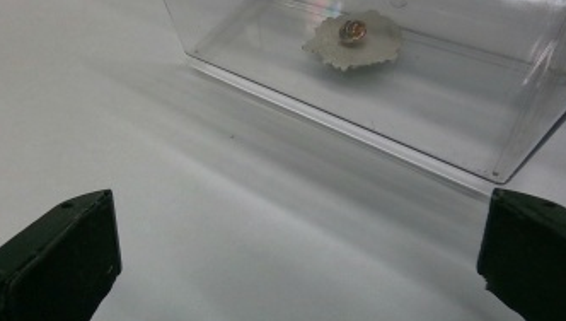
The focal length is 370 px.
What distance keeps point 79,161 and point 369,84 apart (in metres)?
0.125

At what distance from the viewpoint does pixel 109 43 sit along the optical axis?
194 millimetres

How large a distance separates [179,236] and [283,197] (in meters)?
0.039

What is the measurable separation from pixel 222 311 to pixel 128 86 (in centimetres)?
11.6

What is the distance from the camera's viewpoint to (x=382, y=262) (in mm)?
116

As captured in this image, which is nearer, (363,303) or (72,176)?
(363,303)

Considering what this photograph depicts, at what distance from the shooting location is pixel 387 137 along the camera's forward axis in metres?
0.144

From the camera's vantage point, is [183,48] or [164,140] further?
[183,48]

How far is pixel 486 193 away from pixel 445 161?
0.67 inches

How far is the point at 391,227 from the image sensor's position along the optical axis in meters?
0.123

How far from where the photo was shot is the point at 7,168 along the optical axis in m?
0.149

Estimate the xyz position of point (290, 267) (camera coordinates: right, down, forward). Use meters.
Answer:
(0.002, 0.034, 0.117)

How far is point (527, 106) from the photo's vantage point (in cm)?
14.7

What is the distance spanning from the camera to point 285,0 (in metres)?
0.201

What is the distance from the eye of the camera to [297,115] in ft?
0.506

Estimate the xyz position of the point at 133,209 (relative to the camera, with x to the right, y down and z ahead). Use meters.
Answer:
(-0.055, 0.018, 0.134)

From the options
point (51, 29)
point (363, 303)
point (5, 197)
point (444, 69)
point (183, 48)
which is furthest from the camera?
point (51, 29)

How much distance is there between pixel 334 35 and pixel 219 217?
10.6 cm

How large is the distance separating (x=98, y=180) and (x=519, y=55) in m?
0.182

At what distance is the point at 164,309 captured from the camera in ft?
0.366

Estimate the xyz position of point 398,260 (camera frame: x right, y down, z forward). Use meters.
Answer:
(0.036, 0.031, 0.116)

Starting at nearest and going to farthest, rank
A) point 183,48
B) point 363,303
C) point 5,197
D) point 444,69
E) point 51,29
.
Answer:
point 363,303
point 5,197
point 444,69
point 183,48
point 51,29

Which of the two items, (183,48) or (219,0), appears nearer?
(183,48)
